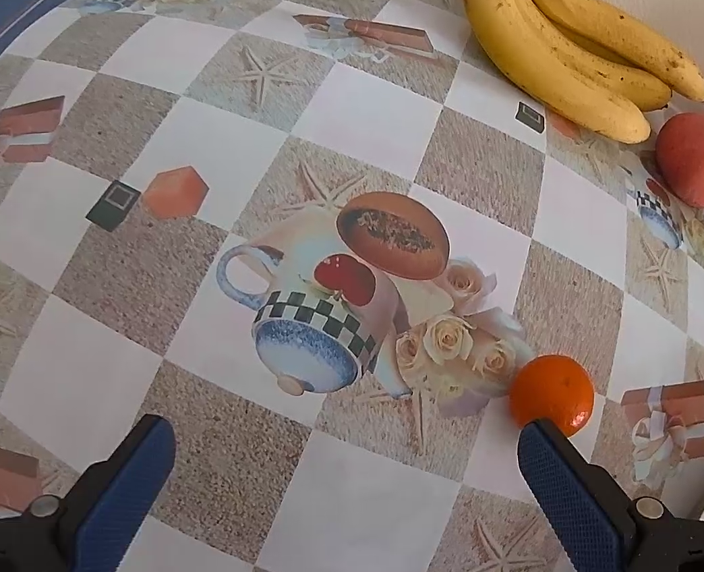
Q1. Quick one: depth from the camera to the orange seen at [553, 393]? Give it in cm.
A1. 14.2 centimetres

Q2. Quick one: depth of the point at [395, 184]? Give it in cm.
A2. 19.3 centimetres

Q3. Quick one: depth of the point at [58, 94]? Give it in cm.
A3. 18.4 centimetres

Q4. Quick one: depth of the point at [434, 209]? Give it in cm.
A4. 19.2 centimetres

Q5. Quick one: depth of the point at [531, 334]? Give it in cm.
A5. 17.9 centimetres

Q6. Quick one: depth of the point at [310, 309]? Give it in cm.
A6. 16.8 centimetres

